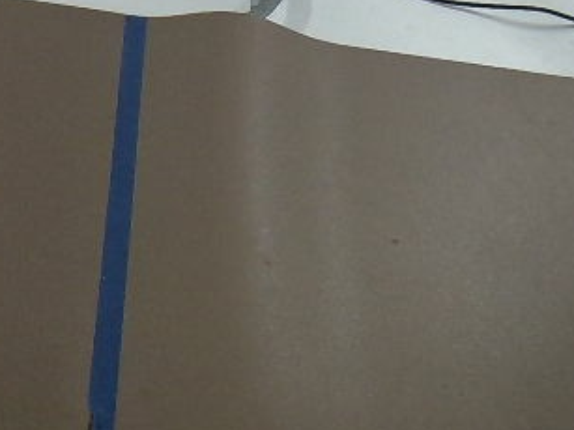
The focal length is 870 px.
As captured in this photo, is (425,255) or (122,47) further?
(122,47)

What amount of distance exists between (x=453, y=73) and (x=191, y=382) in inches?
8.67

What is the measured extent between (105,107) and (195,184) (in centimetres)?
5.5

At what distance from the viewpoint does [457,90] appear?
1.482 feet

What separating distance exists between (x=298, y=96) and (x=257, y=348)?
0.136 m

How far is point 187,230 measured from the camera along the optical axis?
1.237 ft

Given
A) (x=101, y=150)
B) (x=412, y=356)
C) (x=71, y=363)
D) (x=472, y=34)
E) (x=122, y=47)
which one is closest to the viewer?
(x=71, y=363)

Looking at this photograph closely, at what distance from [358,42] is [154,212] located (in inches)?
10.98

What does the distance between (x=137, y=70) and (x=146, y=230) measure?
87mm

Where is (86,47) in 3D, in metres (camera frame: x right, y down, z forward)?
(-0.092, -0.077, 0.420)

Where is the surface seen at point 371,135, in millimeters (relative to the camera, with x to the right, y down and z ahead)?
(41, -39, 424)

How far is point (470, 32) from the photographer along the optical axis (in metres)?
0.637

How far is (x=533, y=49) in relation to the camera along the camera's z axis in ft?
2.106

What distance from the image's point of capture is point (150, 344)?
347mm

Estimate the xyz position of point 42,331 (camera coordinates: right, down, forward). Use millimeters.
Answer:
(-92, 44, 343)

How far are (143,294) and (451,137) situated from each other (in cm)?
17.4

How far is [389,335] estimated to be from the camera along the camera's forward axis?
1.209 ft

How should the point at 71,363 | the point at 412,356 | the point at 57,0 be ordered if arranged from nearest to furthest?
the point at 71,363, the point at 412,356, the point at 57,0

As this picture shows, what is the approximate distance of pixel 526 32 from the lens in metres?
0.650

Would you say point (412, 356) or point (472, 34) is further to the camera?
point (472, 34)

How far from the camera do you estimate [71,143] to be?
39.0cm

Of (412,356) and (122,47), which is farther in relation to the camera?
(122,47)

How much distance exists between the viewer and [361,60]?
450mm
